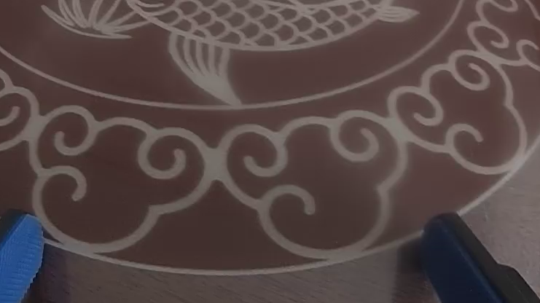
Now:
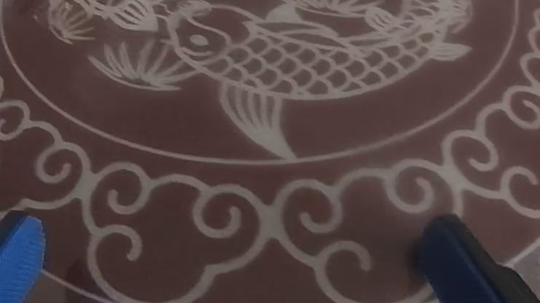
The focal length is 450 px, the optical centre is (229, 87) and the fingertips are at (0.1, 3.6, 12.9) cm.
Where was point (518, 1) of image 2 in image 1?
out of view
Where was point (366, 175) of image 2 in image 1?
[310, 124]
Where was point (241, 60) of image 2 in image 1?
[191, 12]
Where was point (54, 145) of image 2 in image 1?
[4, 89]
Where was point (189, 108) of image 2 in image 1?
[138, 55]
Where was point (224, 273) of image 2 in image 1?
[168, 214]
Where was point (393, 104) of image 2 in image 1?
[339, 58]
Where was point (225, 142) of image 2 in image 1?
[171, 88]
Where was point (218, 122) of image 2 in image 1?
[165, 69]
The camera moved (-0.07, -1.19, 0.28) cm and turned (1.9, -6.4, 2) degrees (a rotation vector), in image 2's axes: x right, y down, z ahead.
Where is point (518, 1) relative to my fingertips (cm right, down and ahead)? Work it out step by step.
Same point in image 1: out of view, so can't triangulate
Depth by eye ~ 16.4 cm
Right of the camera ~ 12.6 cm
Down from the camera ~ -3.7 cm
Offset = (right, down, depth) - fingertips = (12.6, -3.7, 16.4) - (0.1, 3.6, 12.9) = (12.5, -7.3, 3.5) cm
Between the fingers? no
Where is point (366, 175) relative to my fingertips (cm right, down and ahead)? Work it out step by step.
Same point in image 1: (310, 124)
Lens distortion: too large to triangulate
Depth by eye ~ 12.7 cm
Right of the camera ~ 4.0 cm
Down from the camera ~ 2.6 cm
Offset = (right, down, depth) - fingertips = (4.0, 2.6, 12.7) - (0.1, 3.6, 12.9) = (3.9, -1.0, -0.2) cm
Between the fingers? maybe
